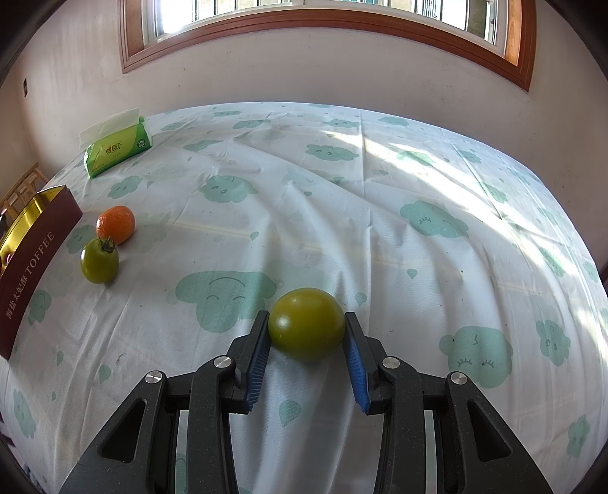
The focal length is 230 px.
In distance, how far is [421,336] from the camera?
12.1cm

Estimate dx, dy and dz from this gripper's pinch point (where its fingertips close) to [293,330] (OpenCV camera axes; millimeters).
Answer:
(-6, -6, -34)

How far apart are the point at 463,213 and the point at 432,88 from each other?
0.57m

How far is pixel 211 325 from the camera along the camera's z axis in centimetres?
12.6

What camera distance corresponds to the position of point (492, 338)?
114 mm

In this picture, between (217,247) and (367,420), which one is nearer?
(367,420)

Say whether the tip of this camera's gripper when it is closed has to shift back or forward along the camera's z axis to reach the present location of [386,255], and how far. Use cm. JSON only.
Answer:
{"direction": "forward", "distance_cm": 3.1}

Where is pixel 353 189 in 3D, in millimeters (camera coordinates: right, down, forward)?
(45, -65, 211)

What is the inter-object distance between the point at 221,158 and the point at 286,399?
0.866 feet

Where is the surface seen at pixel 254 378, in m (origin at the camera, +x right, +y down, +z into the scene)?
(-0.018, 0.044, 0.075)

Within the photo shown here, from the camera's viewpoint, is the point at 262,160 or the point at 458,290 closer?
the point at 458,290

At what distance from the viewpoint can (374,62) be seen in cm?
47.6

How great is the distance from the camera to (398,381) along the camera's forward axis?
0.07m

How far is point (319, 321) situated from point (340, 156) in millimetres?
225

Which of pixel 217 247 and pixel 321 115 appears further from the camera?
pixel 321 115

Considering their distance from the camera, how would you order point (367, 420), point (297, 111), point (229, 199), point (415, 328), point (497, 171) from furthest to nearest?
point (297, 111)
point (497, 171)
point (229, 199)
point (415, 328)
point (367, 420)

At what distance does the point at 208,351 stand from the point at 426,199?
0.23 metres

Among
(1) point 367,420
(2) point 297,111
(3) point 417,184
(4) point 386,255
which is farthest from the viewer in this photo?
(2) point 297,111

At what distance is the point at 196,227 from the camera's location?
17.9 cm

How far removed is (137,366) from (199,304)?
0.06 m

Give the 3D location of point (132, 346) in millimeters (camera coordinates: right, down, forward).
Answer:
(-110, 57, 111)

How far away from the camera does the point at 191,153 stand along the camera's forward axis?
0.28 metres

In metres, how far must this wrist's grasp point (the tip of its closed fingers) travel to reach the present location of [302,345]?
0.03

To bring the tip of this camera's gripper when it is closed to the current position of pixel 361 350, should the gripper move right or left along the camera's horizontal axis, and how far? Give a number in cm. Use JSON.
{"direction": "right", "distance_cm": 2.1}

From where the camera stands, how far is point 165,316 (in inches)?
4.99

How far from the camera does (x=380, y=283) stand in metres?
0.15

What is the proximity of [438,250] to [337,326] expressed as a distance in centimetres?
11.6
